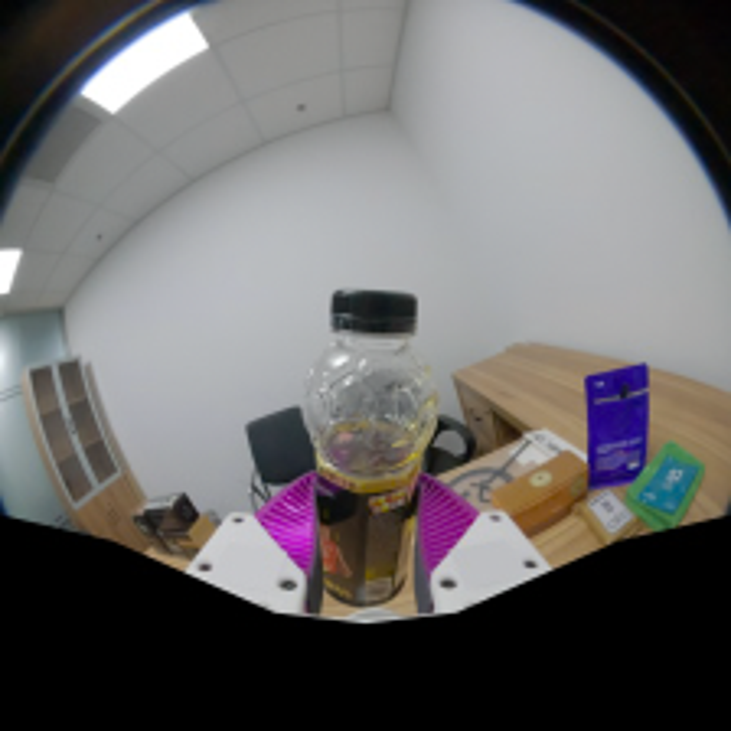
**Estimate the camera's range to point 471,389.
[A] 2 feet [B] 1 foot [C] 3 feet**
C

**Estimate the camera's range to point 474,272.
[A] 10 feet [B] 5 feet**
B

**Estimate the camera's range to point 458,210.
[A] 5 feet [B] 9 feet**
A

**Estimate the camera's range to point 288,272.
[A] 2 feet [B] 3 feet [C] 5 feet [D] 9 feet**
C

